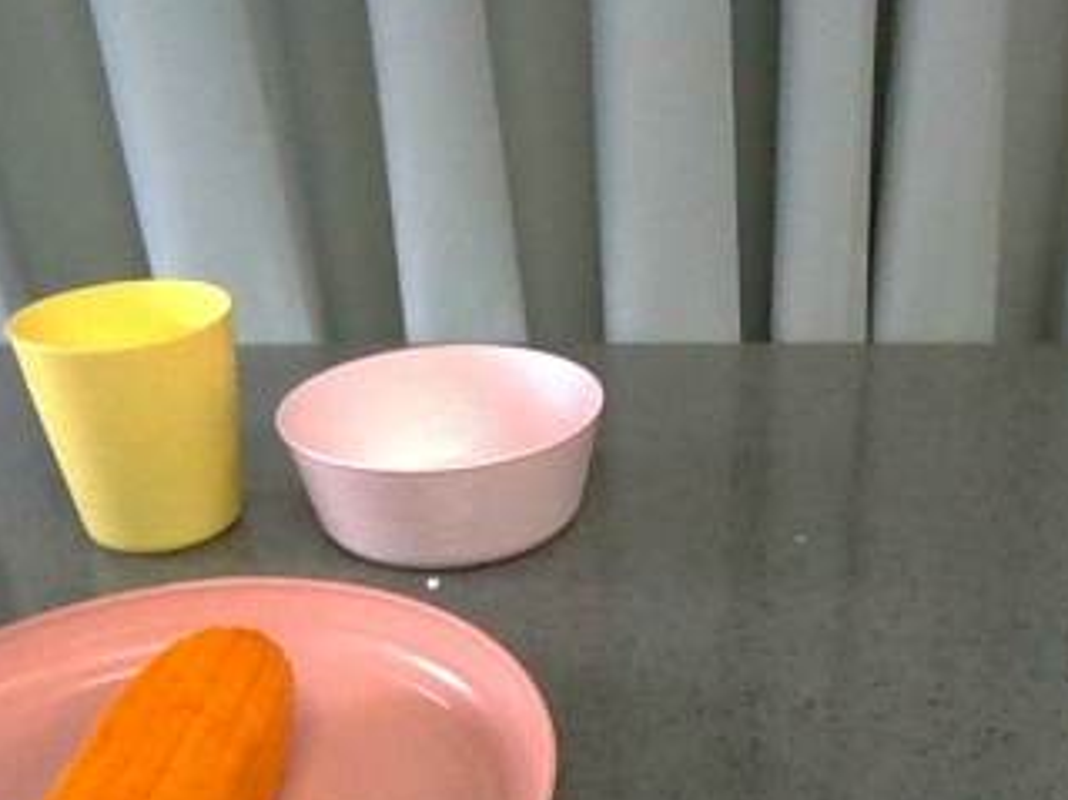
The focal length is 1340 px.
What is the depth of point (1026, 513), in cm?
52.3
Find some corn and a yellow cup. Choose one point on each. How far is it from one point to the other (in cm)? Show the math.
Corn: at (175, 778), depth: about 30.2 cm
Yellow cup: at (132, 359), depth: about 44.7 cm
Gap across the image: about 13.7 cm
Depth gap = 44.7 - 30.2 = 14.5 cm
Total distance = sqrt(gap across the image^2 + depth gap^2) = sqrt(13.7^2 + 14.5^2) = 19.9 cm
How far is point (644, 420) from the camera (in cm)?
60.7
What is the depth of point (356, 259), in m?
0.706
